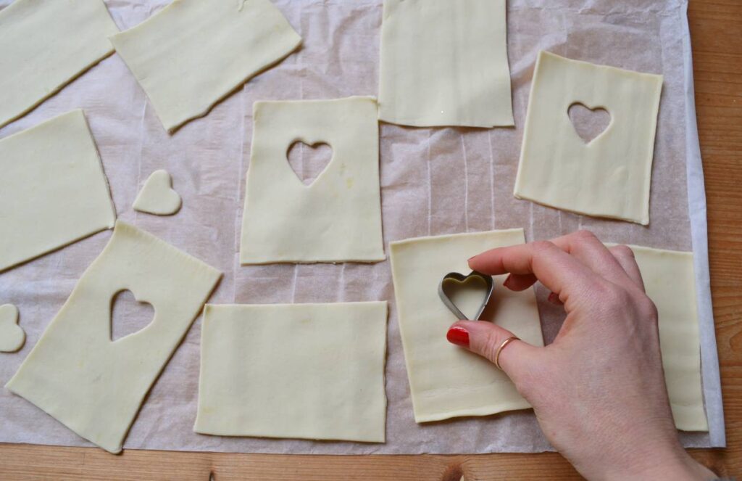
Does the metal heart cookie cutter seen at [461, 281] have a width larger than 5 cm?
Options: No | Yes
No
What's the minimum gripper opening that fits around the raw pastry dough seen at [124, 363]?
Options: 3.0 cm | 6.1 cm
6.1 cm
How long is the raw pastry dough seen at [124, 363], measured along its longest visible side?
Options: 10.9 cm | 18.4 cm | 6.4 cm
10.9 cm
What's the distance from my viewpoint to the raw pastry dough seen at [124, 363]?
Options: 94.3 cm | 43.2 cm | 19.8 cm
43.2 cm
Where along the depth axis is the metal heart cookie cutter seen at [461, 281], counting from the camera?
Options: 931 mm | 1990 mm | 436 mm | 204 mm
436 mm
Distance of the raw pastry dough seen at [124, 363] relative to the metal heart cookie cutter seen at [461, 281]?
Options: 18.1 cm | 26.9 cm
18.1 cm
